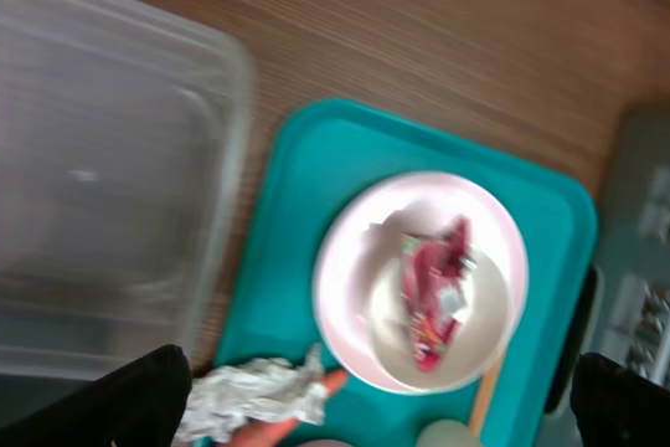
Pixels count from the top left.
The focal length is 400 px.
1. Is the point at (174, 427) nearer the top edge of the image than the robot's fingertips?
No.
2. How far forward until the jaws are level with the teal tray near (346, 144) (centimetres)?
The teal tray near (346, 144): 24.7 centimetres.
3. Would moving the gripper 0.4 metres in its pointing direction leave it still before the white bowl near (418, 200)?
no
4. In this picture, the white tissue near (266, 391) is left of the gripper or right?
Left, as far as I can tell.
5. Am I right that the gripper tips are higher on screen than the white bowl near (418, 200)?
No.
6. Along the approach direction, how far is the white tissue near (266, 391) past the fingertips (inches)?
I'd say 5.7 inches.
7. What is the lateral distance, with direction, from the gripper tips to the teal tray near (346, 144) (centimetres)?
Close to 2.8 centimetres to the left.
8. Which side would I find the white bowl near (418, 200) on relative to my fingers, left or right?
For the white bowl near (418, 200), it's right.
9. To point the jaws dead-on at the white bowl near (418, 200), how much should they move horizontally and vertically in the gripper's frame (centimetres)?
You'd move 3.0 centimetres to the right and 5.6 centimetres down.
